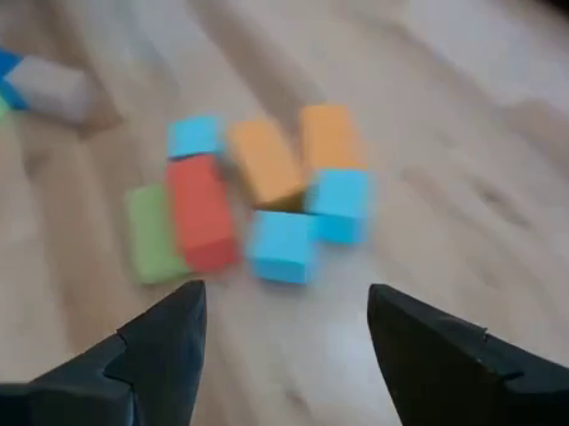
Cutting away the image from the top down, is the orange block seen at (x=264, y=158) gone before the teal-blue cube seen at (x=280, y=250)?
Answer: Yes
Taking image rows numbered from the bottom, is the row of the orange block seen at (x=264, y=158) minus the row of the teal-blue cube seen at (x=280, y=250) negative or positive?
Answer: Positive
